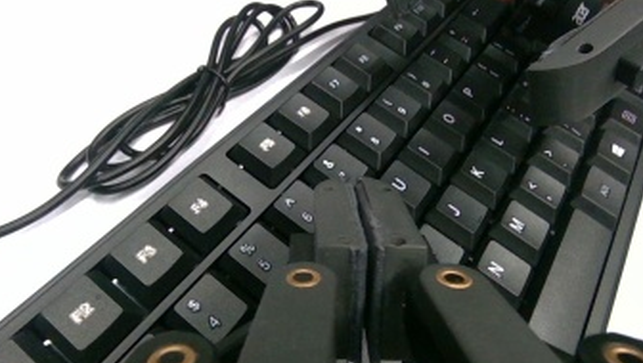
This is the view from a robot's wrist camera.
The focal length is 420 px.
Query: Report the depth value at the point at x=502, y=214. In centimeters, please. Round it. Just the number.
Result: 13
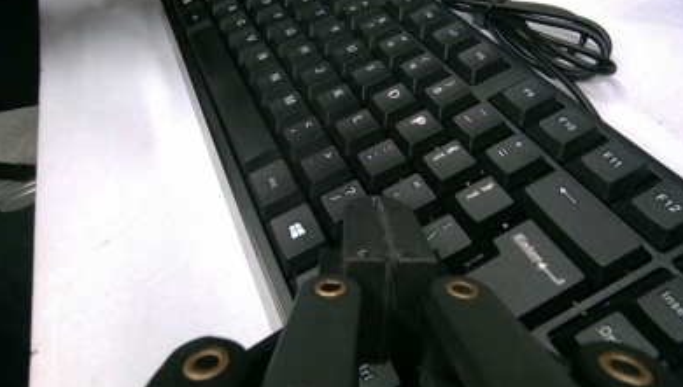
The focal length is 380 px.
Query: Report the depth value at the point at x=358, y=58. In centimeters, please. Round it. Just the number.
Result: 17
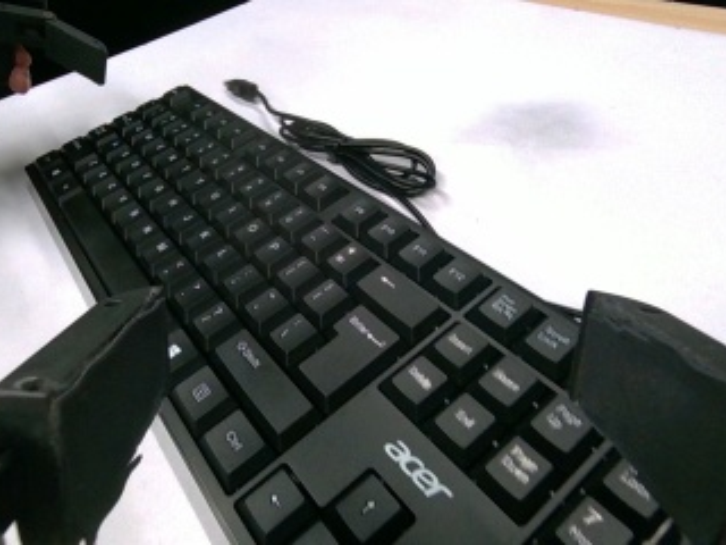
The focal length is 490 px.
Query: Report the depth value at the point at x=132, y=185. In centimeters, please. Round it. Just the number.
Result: 27
